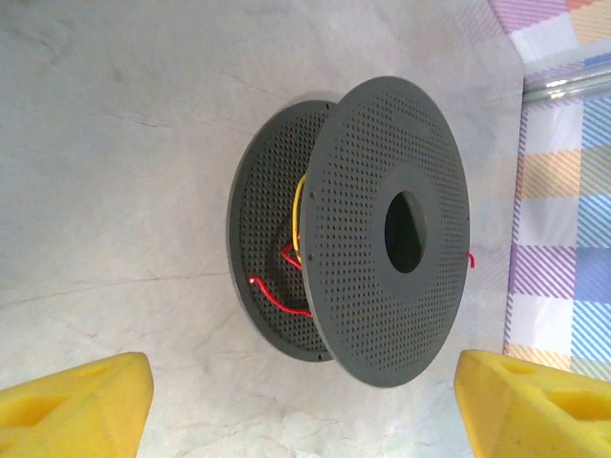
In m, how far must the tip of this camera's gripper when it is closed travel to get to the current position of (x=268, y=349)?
0.165

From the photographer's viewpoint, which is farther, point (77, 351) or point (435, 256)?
point (435, 256)

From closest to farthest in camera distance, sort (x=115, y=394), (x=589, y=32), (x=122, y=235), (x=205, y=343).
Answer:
(x=115, y=394)
(x=122, y=235)
(x=205, y=343)
(x=589, y=32)

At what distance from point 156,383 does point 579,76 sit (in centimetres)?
80.3

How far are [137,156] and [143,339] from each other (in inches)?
3.68

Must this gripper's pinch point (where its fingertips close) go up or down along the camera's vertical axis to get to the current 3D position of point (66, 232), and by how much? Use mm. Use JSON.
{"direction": "up", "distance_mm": 34}

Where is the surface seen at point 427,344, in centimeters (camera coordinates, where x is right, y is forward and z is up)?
(9.0, 26.6, -8.2)

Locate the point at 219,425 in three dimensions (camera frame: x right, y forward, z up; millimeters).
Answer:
(-49, 224, -117)

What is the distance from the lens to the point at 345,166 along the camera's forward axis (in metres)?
0.200

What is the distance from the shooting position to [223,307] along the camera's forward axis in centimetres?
22.6

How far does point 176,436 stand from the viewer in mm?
204

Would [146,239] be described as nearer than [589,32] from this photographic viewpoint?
Yes

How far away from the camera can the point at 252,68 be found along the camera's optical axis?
24.0 cm

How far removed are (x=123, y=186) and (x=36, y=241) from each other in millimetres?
45

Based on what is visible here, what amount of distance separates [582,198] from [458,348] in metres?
0.384

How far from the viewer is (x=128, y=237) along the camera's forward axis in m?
0.187

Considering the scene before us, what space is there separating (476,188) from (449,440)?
0.322 metres

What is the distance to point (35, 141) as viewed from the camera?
159 millimetres

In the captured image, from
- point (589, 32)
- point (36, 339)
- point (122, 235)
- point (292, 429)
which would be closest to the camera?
point (36, 339)

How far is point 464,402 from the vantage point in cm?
9.0

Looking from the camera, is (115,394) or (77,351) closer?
(115,394)

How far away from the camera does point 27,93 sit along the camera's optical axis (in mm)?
157

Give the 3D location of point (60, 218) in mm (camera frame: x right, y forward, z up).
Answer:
(-107, 166, 5)

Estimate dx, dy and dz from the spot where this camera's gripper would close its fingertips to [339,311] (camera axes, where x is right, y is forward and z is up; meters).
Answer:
(0.020, 0.103, -0.007)

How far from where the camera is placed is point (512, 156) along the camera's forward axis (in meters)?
0.612

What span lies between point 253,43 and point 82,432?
0.770 feet

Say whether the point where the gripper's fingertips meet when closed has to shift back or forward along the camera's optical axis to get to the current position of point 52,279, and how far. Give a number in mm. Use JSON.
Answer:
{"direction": "forward", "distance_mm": 71}
